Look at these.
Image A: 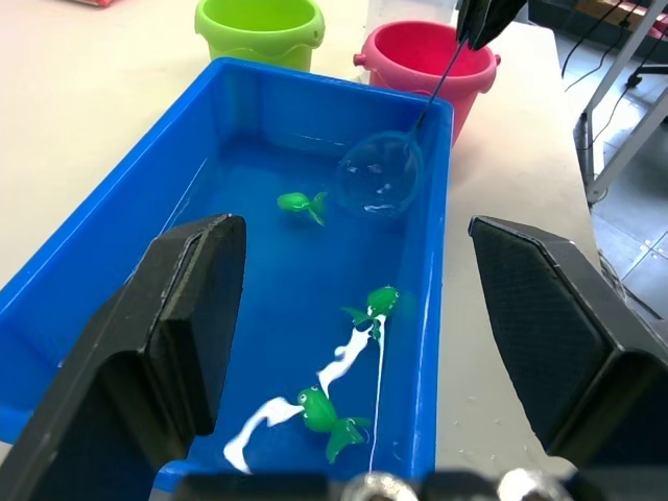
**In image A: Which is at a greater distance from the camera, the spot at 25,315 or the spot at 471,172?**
the spot at 471,172

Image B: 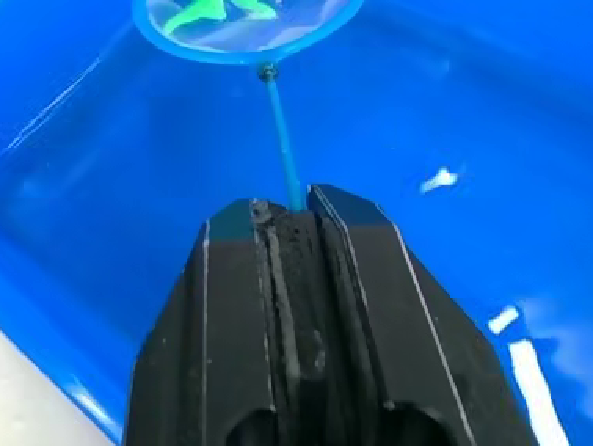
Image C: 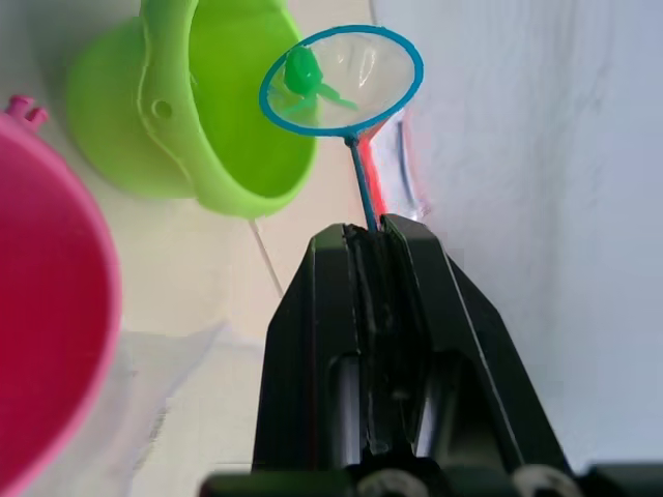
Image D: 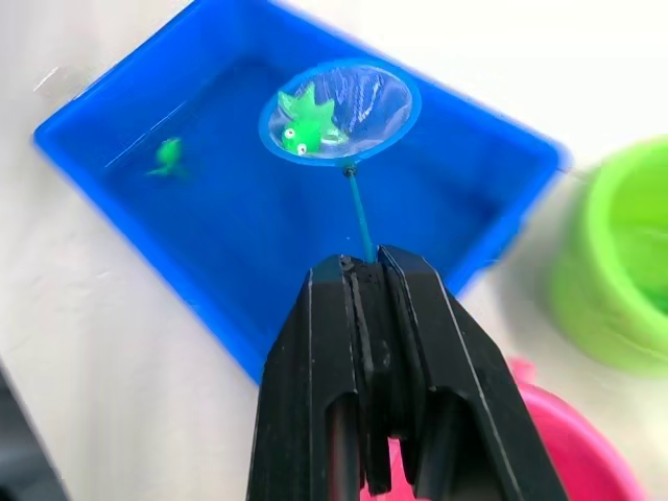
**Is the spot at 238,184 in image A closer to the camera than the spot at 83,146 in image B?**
no

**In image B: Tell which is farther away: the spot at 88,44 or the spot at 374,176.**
the spot at 88,44

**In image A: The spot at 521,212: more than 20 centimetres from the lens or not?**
yes

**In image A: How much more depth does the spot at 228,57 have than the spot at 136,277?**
24.3 centimetres

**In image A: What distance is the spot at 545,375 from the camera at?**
6.9 centimetres

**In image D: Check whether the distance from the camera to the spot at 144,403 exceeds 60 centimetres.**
no

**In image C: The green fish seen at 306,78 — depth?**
17.8 centimetres

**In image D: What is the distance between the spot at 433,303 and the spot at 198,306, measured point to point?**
16.8 centimetres

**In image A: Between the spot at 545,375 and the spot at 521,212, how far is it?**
31.6 centimetres

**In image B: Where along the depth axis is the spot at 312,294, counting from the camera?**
7.1 centimetres

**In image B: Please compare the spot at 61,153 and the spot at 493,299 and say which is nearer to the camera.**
the spot at 493,299

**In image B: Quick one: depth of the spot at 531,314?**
20.0 centimetres

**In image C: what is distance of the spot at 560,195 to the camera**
62.9 centimetres

